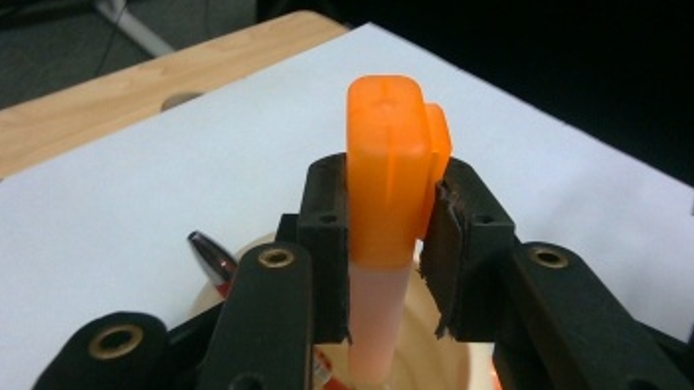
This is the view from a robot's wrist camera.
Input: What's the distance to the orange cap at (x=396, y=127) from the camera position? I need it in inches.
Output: ~3.6 inches
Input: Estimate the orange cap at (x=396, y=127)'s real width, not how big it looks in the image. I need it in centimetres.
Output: ~2.0 centimetres
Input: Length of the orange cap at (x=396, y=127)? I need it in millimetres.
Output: ~46 millimetres
